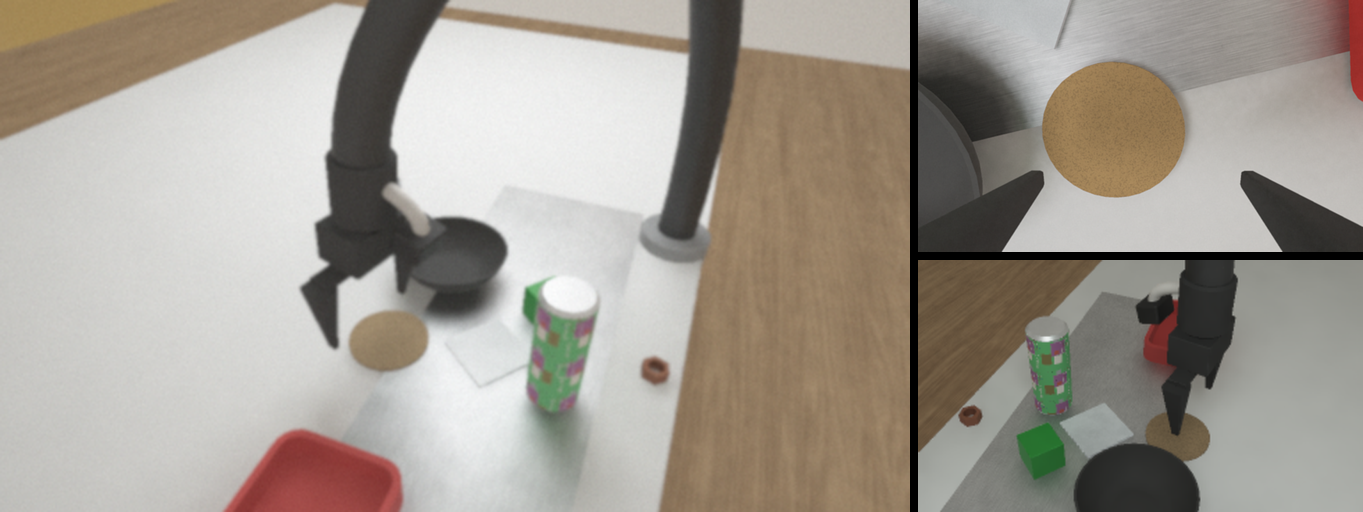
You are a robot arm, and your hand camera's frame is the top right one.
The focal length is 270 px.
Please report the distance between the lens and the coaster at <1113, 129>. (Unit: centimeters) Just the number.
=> 16.5
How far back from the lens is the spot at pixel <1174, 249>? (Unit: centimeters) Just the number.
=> 19.9
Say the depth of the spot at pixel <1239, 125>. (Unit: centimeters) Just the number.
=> 17.1
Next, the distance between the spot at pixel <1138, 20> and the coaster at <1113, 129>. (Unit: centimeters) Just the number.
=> 6.5
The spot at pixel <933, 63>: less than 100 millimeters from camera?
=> Nope.
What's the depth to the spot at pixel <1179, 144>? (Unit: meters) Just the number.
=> 0.168
